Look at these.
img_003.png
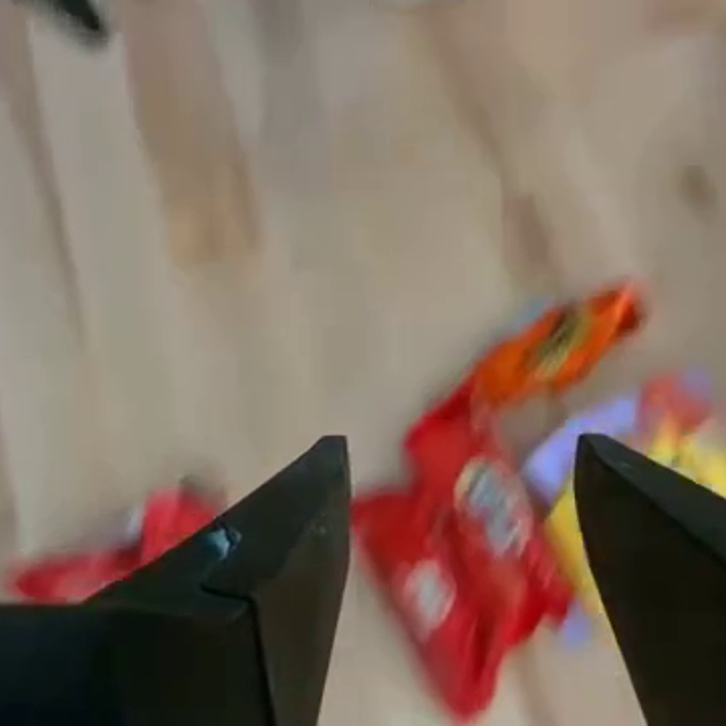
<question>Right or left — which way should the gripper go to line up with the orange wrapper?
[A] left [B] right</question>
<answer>B</answer>
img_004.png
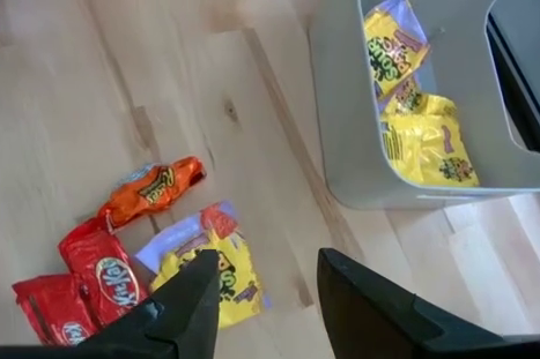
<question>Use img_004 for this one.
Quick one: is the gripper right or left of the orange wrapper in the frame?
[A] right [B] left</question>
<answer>A</answer>
